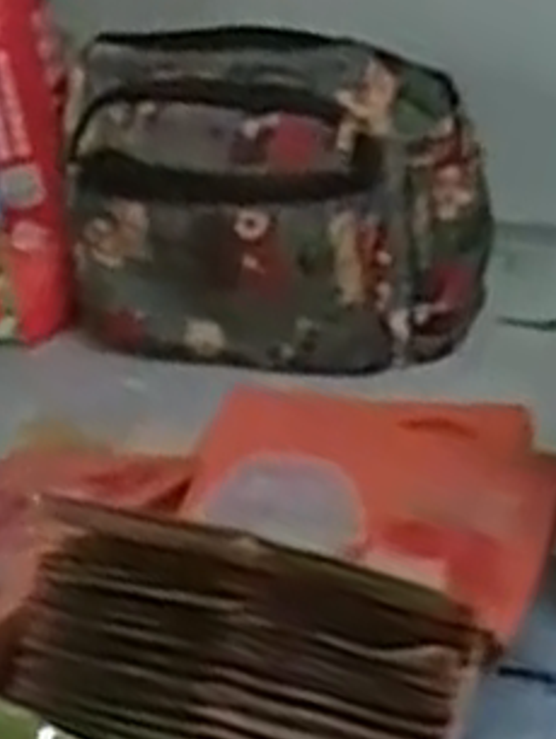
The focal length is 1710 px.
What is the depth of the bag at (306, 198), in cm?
104.5
